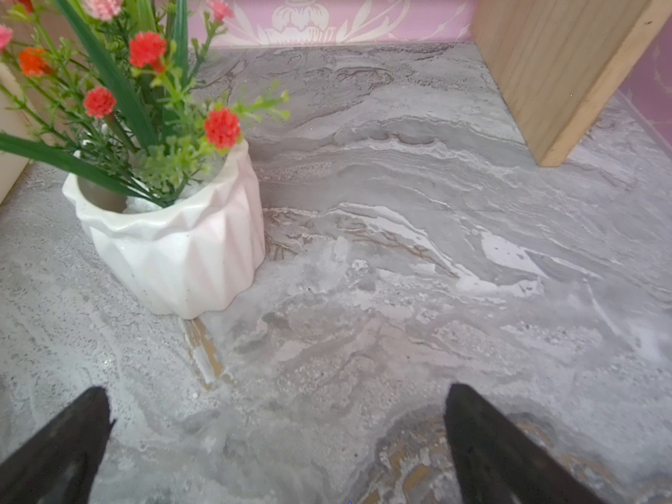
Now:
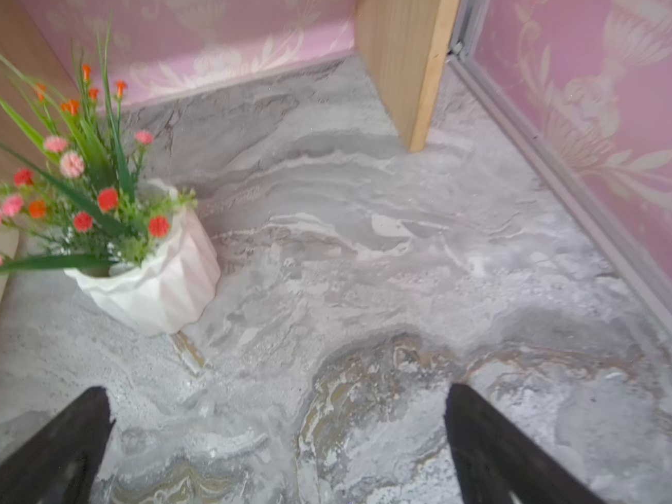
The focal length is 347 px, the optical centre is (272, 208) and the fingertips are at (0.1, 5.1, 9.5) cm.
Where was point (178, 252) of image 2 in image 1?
[225, 205]
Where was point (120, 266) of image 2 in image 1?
[139, 202]
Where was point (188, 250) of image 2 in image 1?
[237, 207]
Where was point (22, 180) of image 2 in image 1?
out of view
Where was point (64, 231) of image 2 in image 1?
[70, 120]
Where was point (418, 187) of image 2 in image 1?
[552, 212]
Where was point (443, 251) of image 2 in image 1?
[591, 307]
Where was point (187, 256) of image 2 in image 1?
[235, 215]
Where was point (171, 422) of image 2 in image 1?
[160, 445]
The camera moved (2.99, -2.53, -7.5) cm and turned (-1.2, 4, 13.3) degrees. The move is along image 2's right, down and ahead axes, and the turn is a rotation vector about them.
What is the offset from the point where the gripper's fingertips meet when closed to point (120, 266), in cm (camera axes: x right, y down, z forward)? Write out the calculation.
Same point in image 1: (139, 202)
Lens distortion: small, but non-square pixels can throw off triangulation
Estimated depth ≈ 22.7 cm
Right of the camera ≈ -10.0 cm
Down from the camera ≈ 3.5 cm
Offset = (right, down, depth) − fingertips = (-10.0, 3.5, 22.7) − (0.1, 5.1, 9.5) = (-10.1, -1.6, 13.2) cm
Between the fingers? no
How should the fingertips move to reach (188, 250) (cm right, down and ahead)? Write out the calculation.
Same point in image 1: (237, 207)
Lens distortion: small, but non-square pixels can throw off triangulation
Estimated depth ≈ 23.9 cm
Right of the camera ≈ -5.8 cm
Down from the camera ≈ 2.7 cm
Offset = (right, down, depth) − fingertips = (-5.8, 2.7, 23.9) − (0.1, 5.1, 9.5) = (-5.9, -2.4, 14.4) cm
Between the fingers? no
